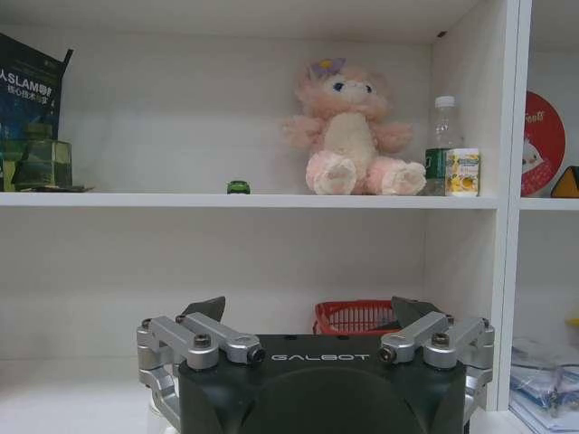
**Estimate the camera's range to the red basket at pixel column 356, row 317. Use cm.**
About 77.7 centimeters from the camera.

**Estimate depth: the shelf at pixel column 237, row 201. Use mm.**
Its depth is about 512 millimeters.

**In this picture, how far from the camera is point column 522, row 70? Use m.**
Estimated at 0.532 meters.

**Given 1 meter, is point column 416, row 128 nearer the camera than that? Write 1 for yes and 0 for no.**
1

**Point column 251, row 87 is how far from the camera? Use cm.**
Estimated at 73.3 centimeters.

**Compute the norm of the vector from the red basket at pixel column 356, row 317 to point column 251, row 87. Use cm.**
approx 53.8 centimeters

